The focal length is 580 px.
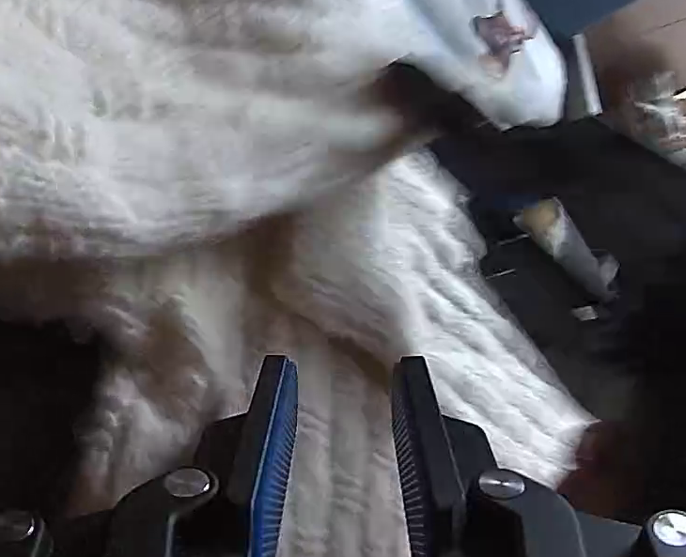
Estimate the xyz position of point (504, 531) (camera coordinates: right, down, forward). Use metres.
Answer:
(0.022, 0.036, 0.074)

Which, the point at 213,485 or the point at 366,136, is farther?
the point at 366,136

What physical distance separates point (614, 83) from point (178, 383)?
4.847ft

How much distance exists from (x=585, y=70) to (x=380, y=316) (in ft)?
3.089

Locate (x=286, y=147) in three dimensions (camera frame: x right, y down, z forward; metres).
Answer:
(-0.015, -0.035, 0.154)

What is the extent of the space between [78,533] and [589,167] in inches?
4.88

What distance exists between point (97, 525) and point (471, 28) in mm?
705

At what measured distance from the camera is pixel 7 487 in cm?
10.4

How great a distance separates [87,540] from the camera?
7.3 cm

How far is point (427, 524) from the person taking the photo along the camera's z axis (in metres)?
0.079

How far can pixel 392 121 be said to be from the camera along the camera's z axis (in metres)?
0.166

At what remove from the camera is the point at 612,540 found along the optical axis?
0.235 ft

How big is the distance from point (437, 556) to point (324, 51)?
14.0 cm

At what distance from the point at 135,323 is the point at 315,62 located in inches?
3.62

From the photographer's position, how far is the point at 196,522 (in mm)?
76

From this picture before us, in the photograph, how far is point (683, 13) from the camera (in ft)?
3.653

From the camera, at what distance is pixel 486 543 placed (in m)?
0.075

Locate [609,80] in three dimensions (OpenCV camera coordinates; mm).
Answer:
(683, -492, 1305)

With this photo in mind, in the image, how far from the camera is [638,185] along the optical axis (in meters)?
0.116
